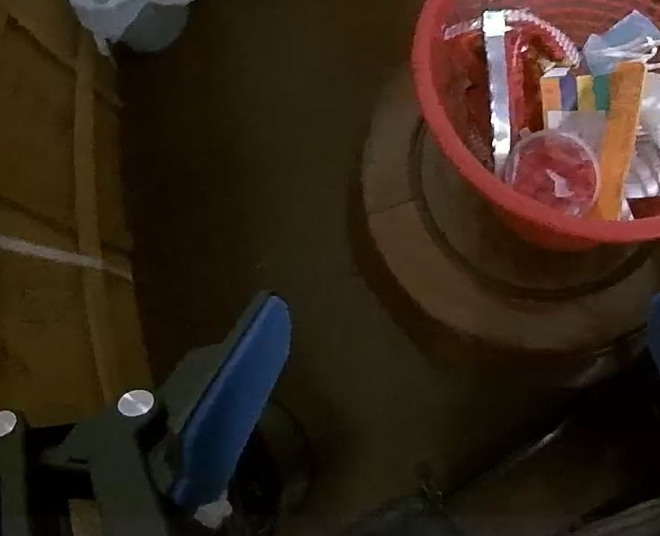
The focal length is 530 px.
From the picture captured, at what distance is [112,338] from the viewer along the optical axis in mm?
818

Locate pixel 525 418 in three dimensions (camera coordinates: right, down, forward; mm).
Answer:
(271, 232, 715)

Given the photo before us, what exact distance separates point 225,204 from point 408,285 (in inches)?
21.93

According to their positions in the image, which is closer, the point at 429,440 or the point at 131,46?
the point at 429,440

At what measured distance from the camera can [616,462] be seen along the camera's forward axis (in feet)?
2.140

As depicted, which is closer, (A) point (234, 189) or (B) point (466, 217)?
(B) point (466, 217)

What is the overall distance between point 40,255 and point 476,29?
691 mm

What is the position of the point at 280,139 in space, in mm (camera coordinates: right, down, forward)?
(-92, -222, 911)

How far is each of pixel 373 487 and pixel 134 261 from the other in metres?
0.573

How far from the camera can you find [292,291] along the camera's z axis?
0.853 metres

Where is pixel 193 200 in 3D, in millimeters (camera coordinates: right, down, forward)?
(-253, -112, 938)

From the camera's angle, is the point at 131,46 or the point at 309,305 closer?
the point at 309,305

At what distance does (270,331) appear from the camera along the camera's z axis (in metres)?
0.116

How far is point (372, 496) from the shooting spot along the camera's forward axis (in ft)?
2.505

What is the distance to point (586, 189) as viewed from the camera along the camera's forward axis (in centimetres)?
26.8

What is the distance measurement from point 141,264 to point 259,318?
0.901 meters

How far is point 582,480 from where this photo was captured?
0.667 meters

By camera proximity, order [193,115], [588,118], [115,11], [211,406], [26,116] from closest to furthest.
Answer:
[211,406]
[588,118]
[26,116]
[115,11]
[193,115]

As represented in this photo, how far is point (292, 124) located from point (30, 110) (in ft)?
1.543

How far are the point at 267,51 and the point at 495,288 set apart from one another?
2.458 ft

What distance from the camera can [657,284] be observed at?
37.2 cm

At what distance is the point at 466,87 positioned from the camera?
0.948ft

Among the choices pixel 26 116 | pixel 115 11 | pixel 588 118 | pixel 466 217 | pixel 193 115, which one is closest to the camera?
pixel 588 118
